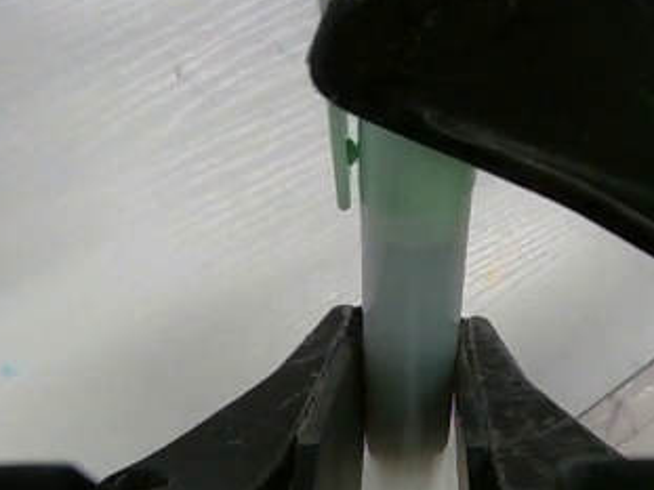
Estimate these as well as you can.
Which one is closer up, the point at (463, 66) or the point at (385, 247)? The point at (463, 66)
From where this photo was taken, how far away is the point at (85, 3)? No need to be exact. Roughly 26 cm
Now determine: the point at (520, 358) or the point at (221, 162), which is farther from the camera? The point at (520, 358)
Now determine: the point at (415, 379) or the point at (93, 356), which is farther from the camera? The point at (93, 356)
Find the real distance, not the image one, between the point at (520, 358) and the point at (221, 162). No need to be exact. Roughly 14 cm
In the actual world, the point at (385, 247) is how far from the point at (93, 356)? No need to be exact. Roughly 18 cm
